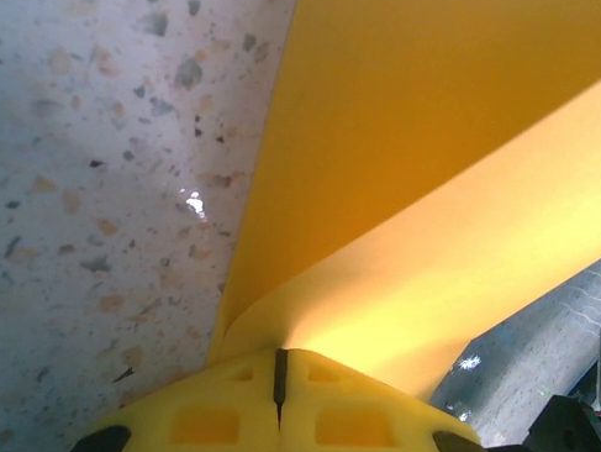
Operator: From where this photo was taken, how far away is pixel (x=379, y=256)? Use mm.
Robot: Around 82mm.
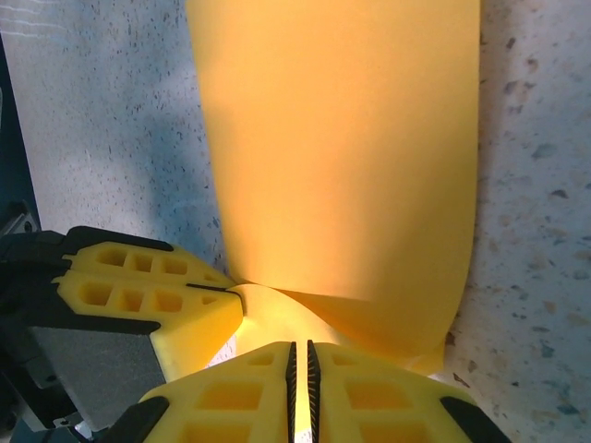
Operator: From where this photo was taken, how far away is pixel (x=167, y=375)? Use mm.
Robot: Around 123mm.
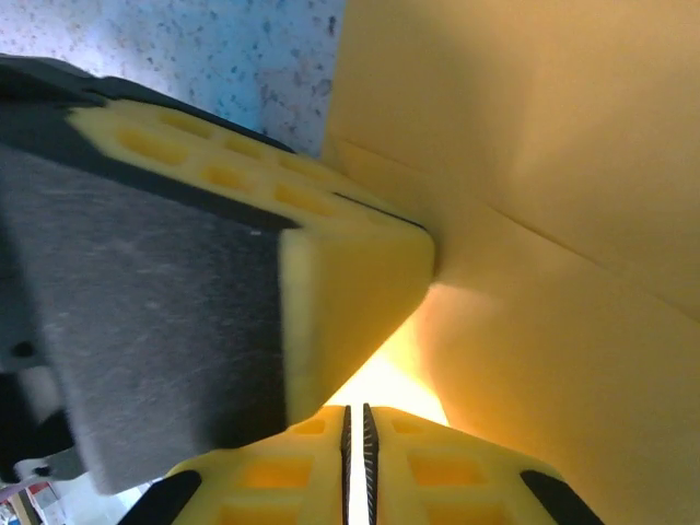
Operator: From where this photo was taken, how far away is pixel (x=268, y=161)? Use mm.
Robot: Around 81mm.
